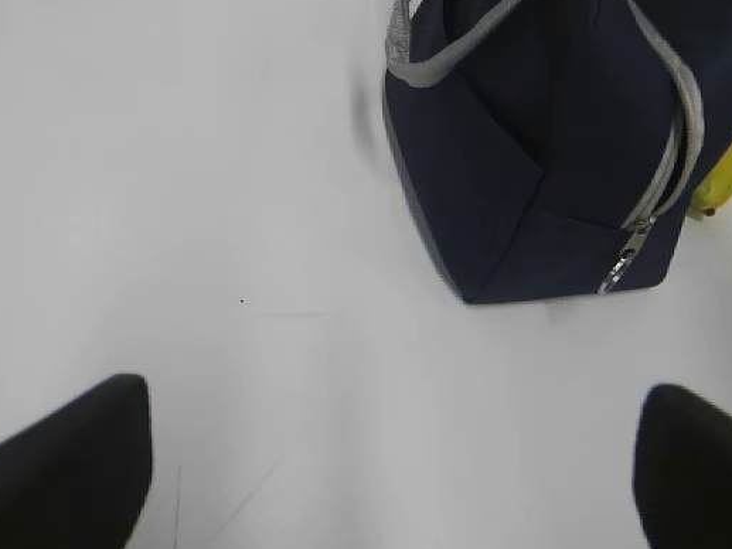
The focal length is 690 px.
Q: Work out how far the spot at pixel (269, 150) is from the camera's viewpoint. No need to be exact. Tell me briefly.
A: Its depth is about 19 inches.
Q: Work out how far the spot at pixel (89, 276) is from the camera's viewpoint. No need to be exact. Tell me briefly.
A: Its depth is about 16 inches.
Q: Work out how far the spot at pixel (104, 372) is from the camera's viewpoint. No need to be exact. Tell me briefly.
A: Its depth is about 15 inches.
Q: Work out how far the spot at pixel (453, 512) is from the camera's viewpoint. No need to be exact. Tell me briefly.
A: Its depth is about 13 inches.
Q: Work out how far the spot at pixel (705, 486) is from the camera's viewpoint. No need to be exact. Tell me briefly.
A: Its depth is about 4 inches.
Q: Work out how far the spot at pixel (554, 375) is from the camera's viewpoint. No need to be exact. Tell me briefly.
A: Its depth is about 15 inches.
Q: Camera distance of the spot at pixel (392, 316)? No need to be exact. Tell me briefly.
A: Roughly 16 inches from the viewpoint.
